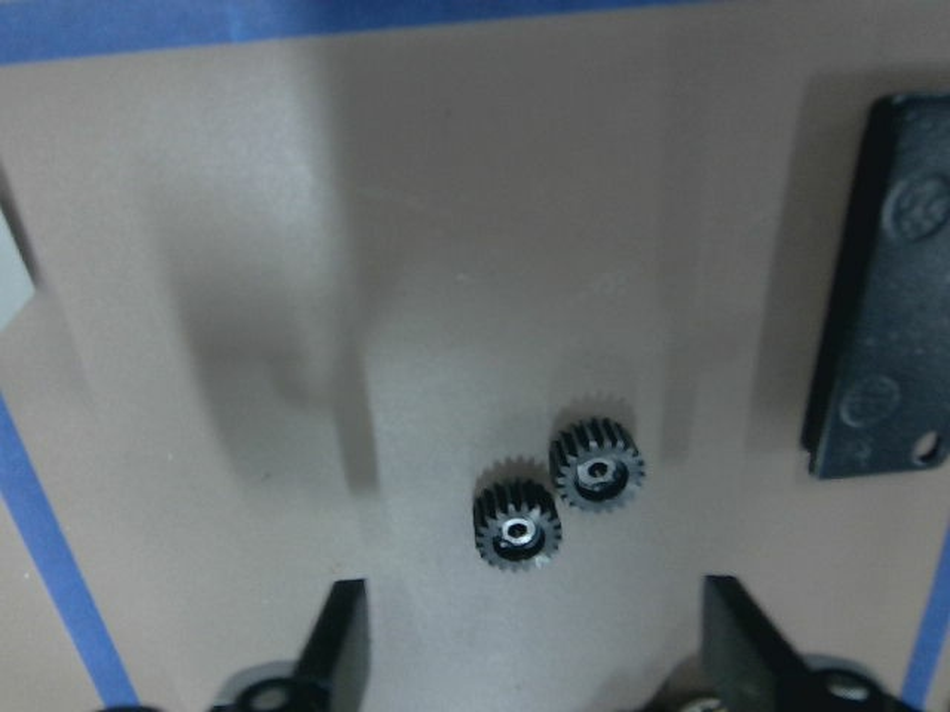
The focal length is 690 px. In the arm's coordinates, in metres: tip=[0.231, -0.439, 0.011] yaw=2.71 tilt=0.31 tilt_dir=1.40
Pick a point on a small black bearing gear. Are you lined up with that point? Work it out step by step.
Small black bearing gear: at (515, 515)
Spot straight below the gripper: (523, 565)
Gap right in the image ≈ -0.002 m
Gap up in the image ≈ 0.016 m
Image right, in the arm's axes = (cos(yaw), sin(yaw)) = (cos(2.71), sin(2.71)) = (-0.908, 0.418)
Image up, in the arm's axes = (-sin(yaw), cos(yaw)) = (-0.418, -0.908)
Move = gap right × image right + gap up × image up = -0.002 × (-0.908, 0.418) + 0.016 × (-0.418, -0.908) = (-0.005, -0.015) m
New position = tip + move = (0.231, -0.439) + (-0.005, -0.015) = (0.226, -0.454) m
Length of the move = √((-0.005)² + (-0.015)²) = 0.016 m
Lined up (within 0.02 m)? 0.016 < 0.02, so yes
